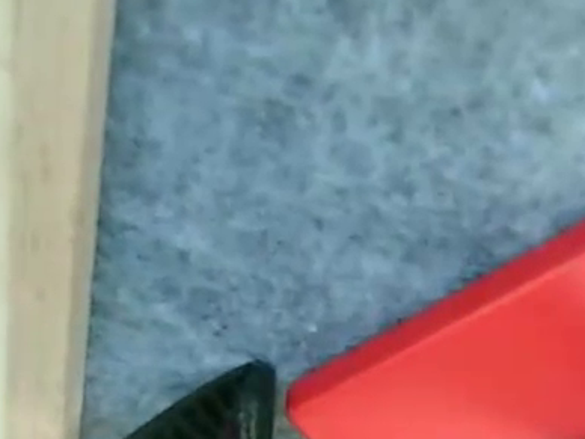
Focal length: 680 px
### Distance of the tray seen at (65, 190) from the lens?
[A] 4 inches [B] 2 inches
[A]

### Taking depth into account, what's the distance between the tray seen at (65, 190) and the red triangle seen at (499, 388)?
[A] 4 inches [B] 3 inches
[B]

### How far away does the surface at (285, 18) sit from the point where this was shot?
[A] 1 inch [B] 2 inches [C] 8 inches [D] 4 inches
[D]

### depth from camera for the red triangle seen at (499, 388)
[A] 3 inches [B] 4 inches [C] 6 inches [D] 10 inches
[B]

### distance camera the surface at (2, 91)
Answer in inches. Round it.
4 inches

